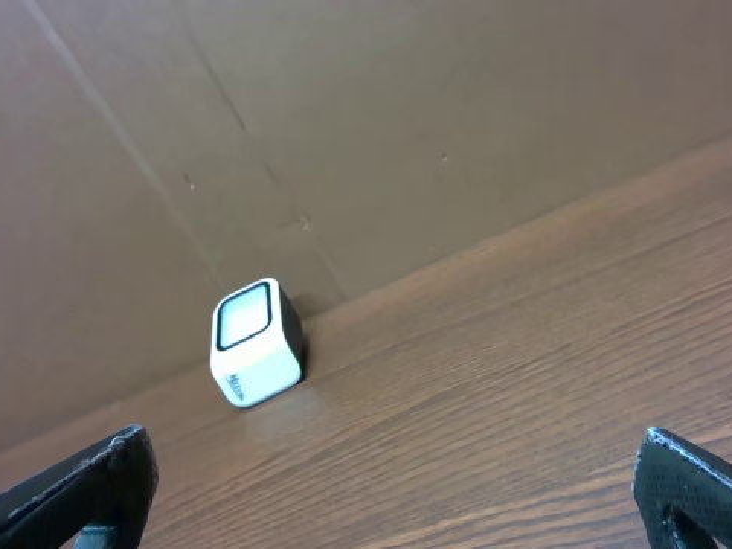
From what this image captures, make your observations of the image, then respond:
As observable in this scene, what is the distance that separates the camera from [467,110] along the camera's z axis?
0.569m

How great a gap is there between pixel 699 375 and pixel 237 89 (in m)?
0.537

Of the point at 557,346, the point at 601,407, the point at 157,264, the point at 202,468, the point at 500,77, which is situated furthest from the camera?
the point at 157,264

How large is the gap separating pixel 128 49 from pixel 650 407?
626 mm

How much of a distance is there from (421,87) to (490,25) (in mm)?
98

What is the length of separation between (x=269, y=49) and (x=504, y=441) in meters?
0.477

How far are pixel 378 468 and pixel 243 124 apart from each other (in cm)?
42.7

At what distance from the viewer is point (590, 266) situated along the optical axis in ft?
1.532

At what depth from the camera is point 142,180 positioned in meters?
0.641

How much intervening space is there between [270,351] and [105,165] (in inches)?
13.07

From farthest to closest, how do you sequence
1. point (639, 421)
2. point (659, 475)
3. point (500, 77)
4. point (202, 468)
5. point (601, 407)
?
point (500, 77), point (202, 468), point (601, 407), point (639, 421), point (659, 475)

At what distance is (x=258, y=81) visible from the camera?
57.6cm

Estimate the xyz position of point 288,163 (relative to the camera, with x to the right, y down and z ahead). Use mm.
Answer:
(-94, -136, 615)

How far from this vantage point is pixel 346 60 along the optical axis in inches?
21.96

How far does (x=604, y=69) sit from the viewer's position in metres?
0.537

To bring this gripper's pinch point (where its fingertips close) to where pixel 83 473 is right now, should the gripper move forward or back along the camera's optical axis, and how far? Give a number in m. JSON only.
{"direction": "back", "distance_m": 0.018}

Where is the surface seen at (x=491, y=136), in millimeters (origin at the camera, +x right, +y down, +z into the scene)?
(150, -164, 580)

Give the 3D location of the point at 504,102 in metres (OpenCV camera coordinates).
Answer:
(0.160, -0.198, 0.562)

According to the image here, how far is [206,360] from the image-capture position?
0.747 metres

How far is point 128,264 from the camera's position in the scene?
696mm

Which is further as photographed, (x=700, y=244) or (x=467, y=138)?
(x=467, y=138)

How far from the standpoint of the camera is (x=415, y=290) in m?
0.605

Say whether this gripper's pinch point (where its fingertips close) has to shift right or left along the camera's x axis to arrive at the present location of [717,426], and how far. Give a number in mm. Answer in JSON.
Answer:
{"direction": "right", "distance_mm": 195}

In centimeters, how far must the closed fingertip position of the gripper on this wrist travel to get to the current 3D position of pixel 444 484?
26.6

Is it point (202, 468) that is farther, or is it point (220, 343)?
point (220, 343)

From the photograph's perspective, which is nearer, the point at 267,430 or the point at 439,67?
the point at 267,430

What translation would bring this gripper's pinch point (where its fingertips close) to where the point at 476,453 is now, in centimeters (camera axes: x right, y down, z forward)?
(7.2, 9.1, 24.7)
